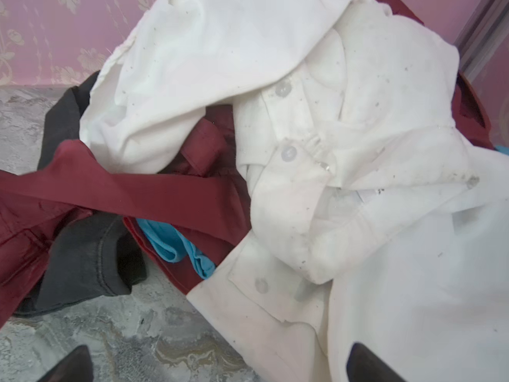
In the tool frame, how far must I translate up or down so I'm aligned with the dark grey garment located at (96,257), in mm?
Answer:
down: 23 mm
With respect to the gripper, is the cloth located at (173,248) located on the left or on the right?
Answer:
left
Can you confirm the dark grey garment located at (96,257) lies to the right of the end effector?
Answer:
no
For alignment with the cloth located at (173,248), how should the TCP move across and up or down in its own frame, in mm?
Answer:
left: 31 mm, then down: 24 mm
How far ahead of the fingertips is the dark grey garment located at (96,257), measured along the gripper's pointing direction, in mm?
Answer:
90 mm
